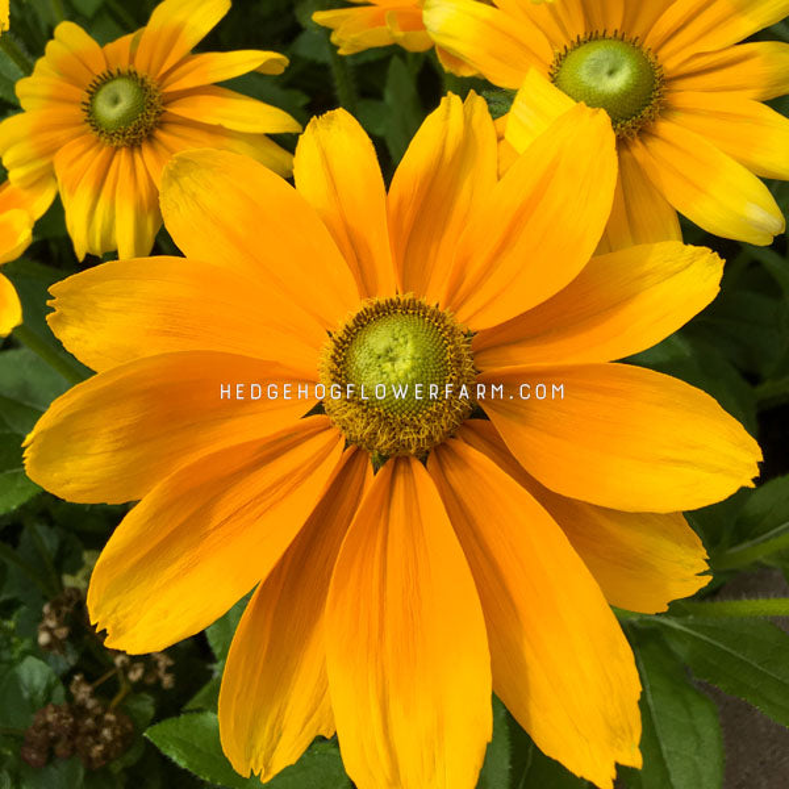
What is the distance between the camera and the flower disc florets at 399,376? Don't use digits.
twenty centimetres
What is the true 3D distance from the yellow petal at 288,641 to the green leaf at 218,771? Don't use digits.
six centimetres
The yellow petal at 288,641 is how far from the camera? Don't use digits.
twenty centimetres
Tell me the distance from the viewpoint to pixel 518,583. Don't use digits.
twenty centimetres
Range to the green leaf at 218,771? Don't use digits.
twenty-four centimetres
